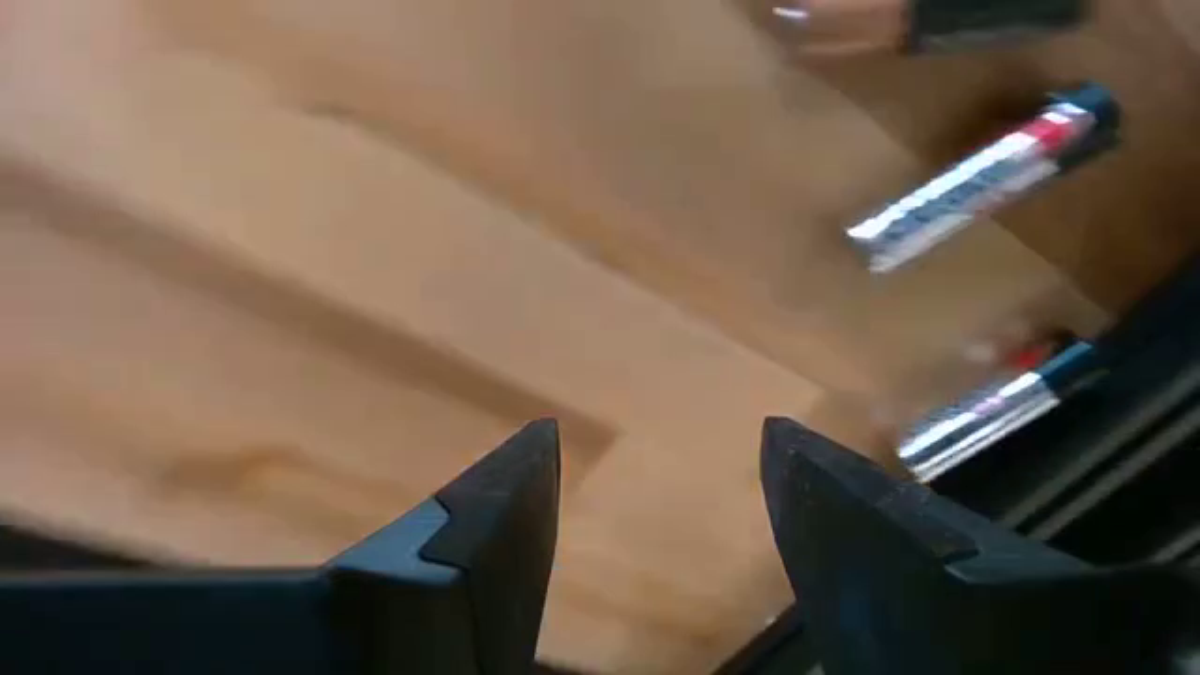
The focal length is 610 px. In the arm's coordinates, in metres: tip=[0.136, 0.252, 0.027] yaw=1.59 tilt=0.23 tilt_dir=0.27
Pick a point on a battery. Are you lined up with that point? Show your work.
Battery: pixel (1069, 134)
Going straight down, the gripper lands at: (647, 332)
Offset right in the picture ≈ 0.079 m
Offset up in the picture ≈ 0.045 m
Picture right, in the arm's axes = (cos(yaw), sin(yaw)) = (cos(1.59), sin(1.59)) = (-0.019, 1.000)
Picture up, in the arm's axes = (-sin(yaw), cos(yaw)) = (-1.000, -0.019)
Move = offset right × picture right + offset up × picture up = 0.079 × (-0.019, 1.000) + 0.045 × (-1.000, -0.019) = (-0.047, 0.078) m
New position = tip + move = (0.136, 0.252) + (-0.047, 0.078) = (0.089, 0.330) m
Distance to move = √((-0.047)² + 0.078²) = 0.091 m
Lined up (within 0.02 m)? 0.091 ≥ 0.02, so no
